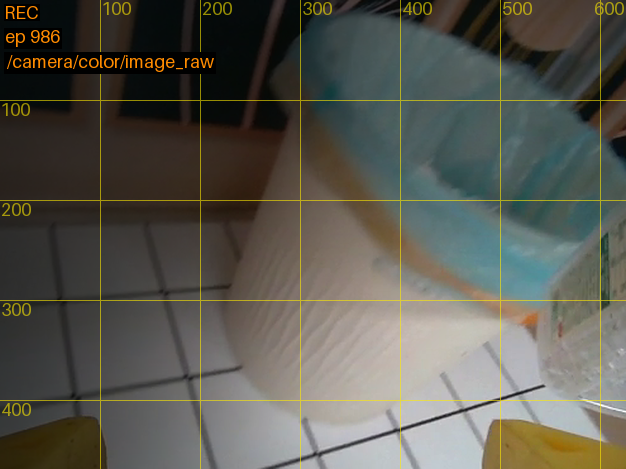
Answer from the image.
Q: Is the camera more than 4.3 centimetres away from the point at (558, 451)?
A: yes
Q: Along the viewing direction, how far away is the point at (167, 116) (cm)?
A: Depth: 52.6 centimetres.
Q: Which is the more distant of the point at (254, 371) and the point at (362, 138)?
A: The point at (254, 371) is the more distant one.
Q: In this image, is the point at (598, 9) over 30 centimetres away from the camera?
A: yes
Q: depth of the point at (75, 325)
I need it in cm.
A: Close to 44.9 centimetres.
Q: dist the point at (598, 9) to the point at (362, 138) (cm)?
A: Somewhere around 55.6 centimetres.
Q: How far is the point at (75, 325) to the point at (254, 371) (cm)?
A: That's roughly 17.3 centimetres.
